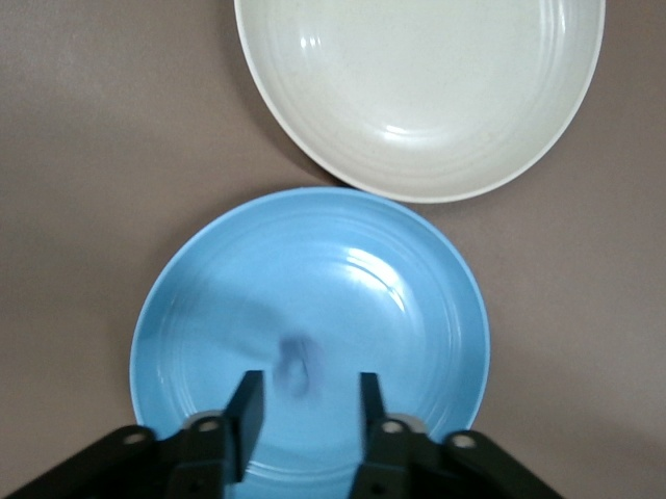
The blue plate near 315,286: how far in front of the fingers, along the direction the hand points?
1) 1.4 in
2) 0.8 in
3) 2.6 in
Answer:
3) 2.6 in
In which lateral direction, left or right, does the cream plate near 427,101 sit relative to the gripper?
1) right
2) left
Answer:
1) right
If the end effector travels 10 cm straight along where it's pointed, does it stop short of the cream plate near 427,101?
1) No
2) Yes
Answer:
1) No
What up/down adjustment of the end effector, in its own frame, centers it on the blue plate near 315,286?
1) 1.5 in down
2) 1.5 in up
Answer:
2) 1.5 in up
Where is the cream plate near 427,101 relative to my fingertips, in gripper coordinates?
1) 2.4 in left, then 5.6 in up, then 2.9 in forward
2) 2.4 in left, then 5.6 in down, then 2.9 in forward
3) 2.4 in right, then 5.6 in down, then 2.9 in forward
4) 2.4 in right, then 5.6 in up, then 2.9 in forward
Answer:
4) 2.4 in right, then 5.6 in up, then 2.9 in forward
